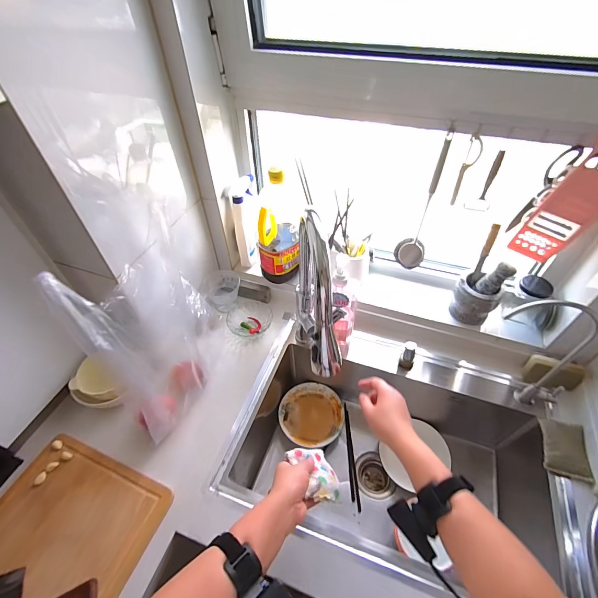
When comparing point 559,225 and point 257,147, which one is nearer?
point 559,225

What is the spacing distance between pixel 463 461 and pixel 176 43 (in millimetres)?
1124

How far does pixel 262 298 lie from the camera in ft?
3.11

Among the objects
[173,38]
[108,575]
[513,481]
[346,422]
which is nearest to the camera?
[108,575]

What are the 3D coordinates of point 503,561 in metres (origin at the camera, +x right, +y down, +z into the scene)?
(0.204, 0.263, 0.327)

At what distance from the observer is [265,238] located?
2.676 feet

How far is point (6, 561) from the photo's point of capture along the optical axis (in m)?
0.55

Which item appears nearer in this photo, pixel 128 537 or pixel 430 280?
pixel 128 537

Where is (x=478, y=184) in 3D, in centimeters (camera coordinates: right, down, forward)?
(37.6, -24.0, 68.5)

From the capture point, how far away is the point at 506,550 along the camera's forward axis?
0.33m

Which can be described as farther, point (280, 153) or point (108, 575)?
point (280, 153)

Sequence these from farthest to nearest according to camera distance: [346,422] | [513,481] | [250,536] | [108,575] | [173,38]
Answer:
[346,422], [513,481], [173,38], [108,575], [250,536]

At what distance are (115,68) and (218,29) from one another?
25.7cm

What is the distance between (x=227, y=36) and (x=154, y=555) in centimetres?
98.8

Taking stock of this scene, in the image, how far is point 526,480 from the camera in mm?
708

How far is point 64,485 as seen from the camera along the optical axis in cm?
62.0

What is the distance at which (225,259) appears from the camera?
95.6 centimetres

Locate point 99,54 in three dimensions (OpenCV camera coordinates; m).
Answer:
(-0.414, -0.509, 0.678)

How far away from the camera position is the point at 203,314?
2.456 feet

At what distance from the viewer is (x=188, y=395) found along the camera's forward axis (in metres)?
0.70

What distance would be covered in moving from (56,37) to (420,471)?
0.94m

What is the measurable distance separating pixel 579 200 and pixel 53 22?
102.6 centimetres

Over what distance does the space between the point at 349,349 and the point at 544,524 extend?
20.50 inches
